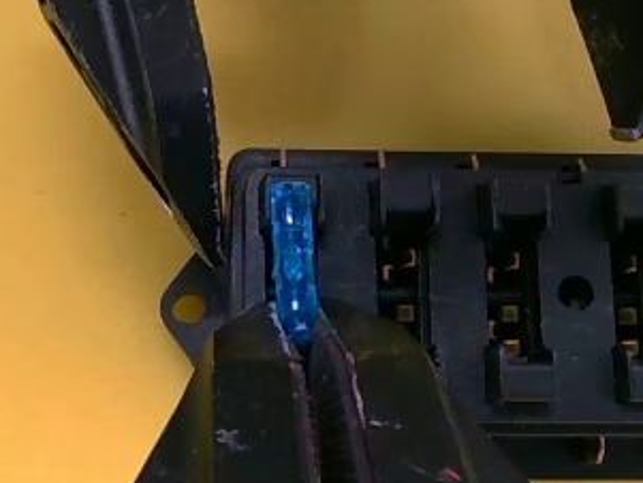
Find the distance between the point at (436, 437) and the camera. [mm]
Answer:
69 mm.
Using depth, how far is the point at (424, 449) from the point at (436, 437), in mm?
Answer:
approx 2 mm
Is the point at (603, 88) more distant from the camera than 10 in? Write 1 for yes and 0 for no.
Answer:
0
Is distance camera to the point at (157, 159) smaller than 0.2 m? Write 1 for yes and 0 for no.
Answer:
1
